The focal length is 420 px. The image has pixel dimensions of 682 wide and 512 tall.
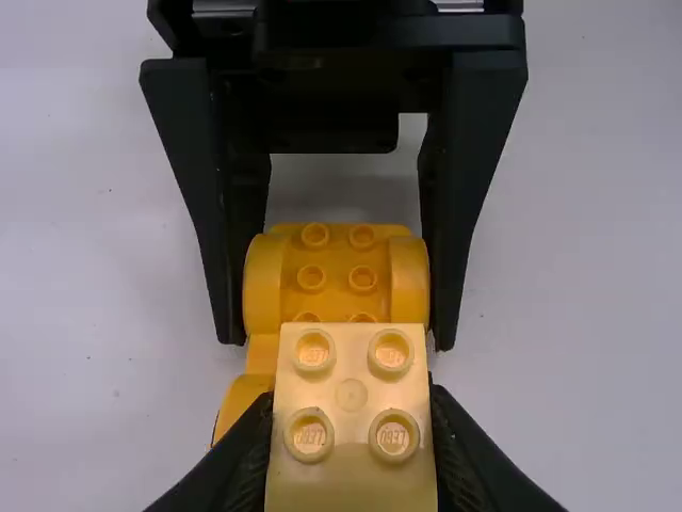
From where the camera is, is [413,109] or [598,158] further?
[598,158]

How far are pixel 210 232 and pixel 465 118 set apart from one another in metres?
0.074

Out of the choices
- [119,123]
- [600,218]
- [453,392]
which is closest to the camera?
[453,392]

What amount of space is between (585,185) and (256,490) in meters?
0.179

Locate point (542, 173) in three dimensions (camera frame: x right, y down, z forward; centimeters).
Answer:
(8.7, -3.9, 18.6)

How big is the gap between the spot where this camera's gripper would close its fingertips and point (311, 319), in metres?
0.037

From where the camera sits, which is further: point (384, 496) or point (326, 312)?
point (326, 312)

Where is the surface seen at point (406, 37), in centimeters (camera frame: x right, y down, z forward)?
(1.4, -5.4, 10.0)

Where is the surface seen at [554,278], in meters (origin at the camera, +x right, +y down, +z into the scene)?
(0.078, 0.007, 0.158)

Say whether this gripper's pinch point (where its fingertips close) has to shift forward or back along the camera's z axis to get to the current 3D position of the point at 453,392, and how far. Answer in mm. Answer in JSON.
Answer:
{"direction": "forward", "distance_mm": 41}

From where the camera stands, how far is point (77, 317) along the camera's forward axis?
0.485 feet

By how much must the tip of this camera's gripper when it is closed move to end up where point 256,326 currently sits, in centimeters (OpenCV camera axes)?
(-2.8, -1.5, 2.9)

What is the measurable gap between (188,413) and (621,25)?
0.310 meters

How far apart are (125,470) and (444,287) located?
0.109m

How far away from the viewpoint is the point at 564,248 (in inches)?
6.50

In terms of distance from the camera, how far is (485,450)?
0.065 meters

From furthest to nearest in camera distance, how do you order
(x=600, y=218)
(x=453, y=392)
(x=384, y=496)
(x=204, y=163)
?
(x=600, y=218) > (x=453, y=392) > (x=204, y=163) > (x=384, y=496)

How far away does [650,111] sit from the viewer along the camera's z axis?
20.9cm

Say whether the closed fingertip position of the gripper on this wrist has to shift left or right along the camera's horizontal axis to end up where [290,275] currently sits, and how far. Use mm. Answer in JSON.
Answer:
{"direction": "left", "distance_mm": 19}

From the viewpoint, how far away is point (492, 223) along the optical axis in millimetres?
171

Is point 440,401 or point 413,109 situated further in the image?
point 413,109

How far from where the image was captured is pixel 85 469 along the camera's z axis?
0.402 feet

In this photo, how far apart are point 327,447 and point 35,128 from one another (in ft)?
0.700

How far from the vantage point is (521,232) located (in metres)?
0.169

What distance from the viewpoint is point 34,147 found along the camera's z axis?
0.191 metres

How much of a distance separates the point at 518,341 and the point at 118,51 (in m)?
0.252

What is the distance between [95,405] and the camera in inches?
5.20
